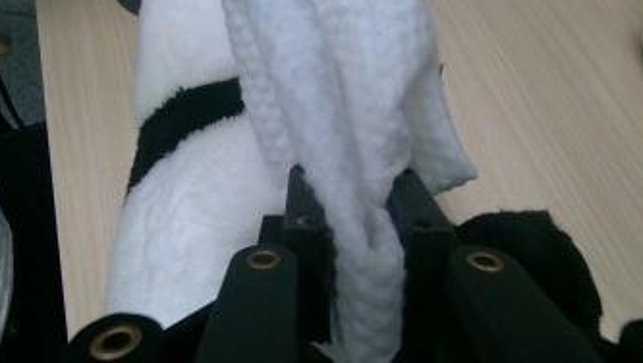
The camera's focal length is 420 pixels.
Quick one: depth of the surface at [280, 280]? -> Close to 65mm.
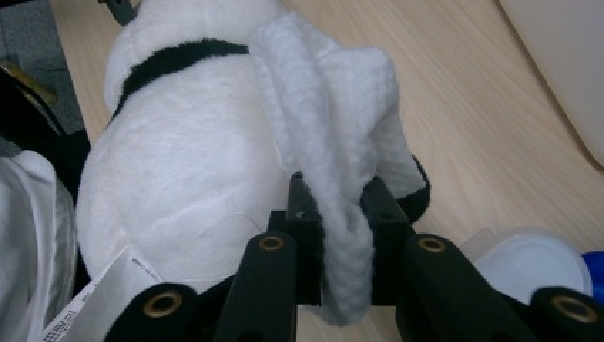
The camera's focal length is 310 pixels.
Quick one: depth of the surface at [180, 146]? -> Close to 130mm.
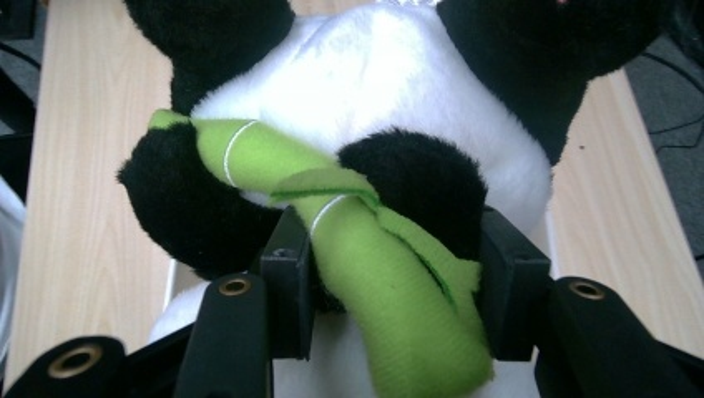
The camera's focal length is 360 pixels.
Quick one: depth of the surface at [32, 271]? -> Close to 298mm.
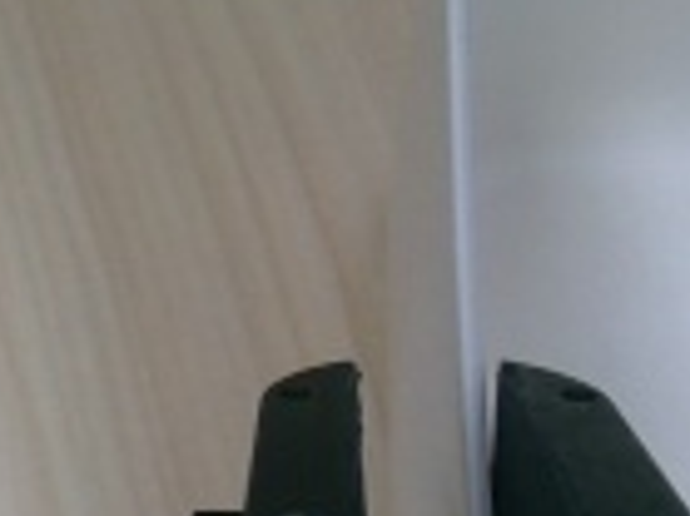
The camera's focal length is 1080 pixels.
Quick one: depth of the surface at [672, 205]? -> Close to 266mm.
